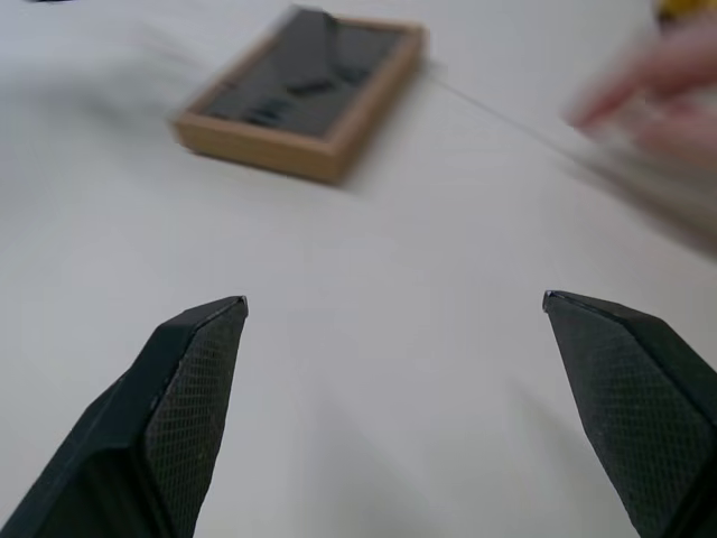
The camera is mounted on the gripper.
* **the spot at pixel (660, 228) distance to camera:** 9 inches
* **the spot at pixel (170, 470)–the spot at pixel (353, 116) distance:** 9 inches
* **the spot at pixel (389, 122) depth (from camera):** 11 inches
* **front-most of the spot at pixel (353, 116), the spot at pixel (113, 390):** the spot at pixel (113, 390)
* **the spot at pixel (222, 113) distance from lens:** 11 inches
